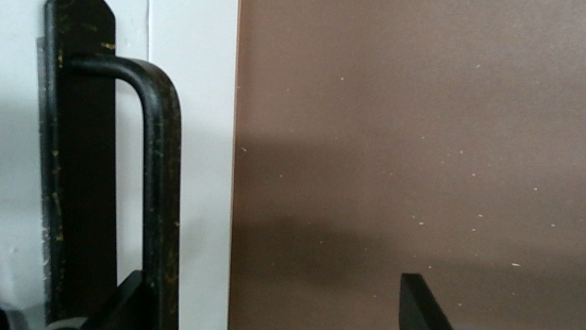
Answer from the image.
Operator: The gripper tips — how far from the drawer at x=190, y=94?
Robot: 11.4 cm
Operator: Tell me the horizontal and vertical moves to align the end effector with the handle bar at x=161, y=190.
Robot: 3.3 cm to the left, 5.1 cm up
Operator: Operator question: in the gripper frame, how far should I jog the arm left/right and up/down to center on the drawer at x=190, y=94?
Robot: 5.1 cm to the left, 8.2 cm up
